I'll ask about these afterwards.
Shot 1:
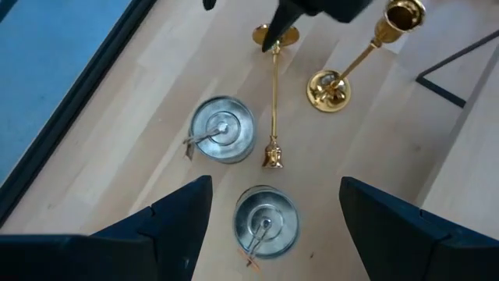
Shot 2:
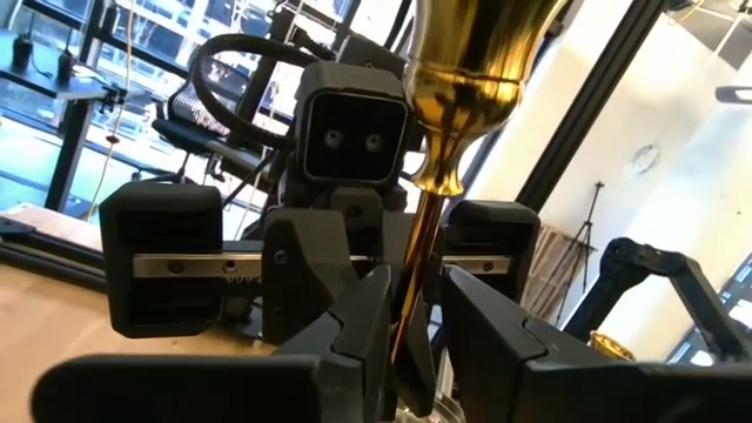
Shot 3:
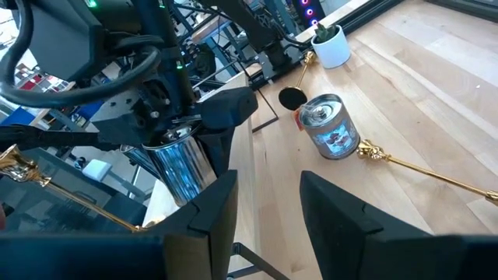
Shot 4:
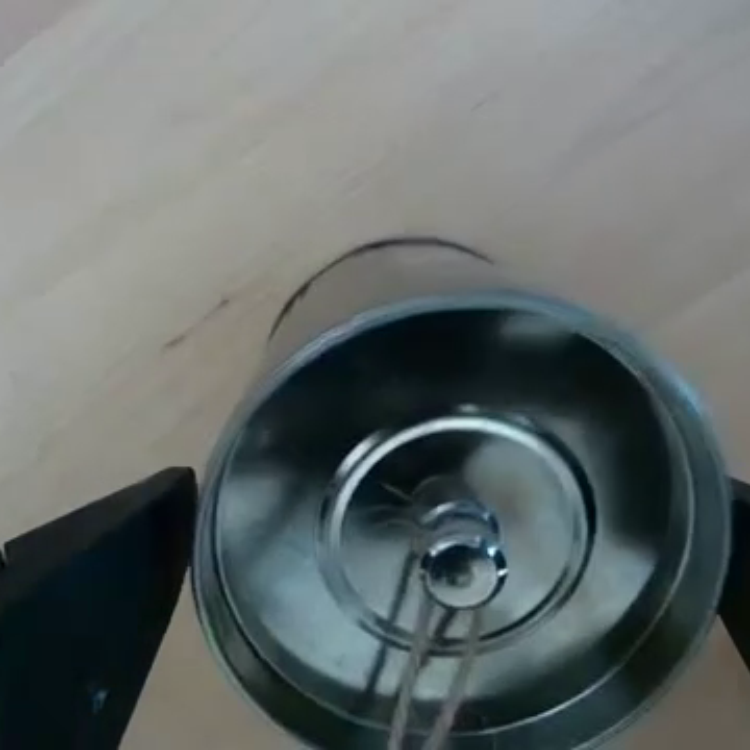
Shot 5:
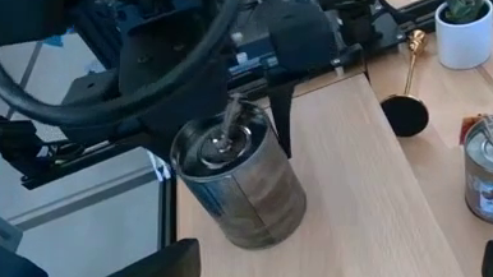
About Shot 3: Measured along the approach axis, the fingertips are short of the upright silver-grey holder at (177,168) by 0.143 m.
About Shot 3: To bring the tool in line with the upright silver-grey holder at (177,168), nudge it left.
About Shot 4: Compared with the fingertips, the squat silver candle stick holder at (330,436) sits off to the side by 0.016 m left.
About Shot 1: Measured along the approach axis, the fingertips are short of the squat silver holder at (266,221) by 0.137 m.
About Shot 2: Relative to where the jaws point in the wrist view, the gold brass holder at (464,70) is 0.056 m up.
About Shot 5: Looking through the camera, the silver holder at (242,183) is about 0.278 m away.
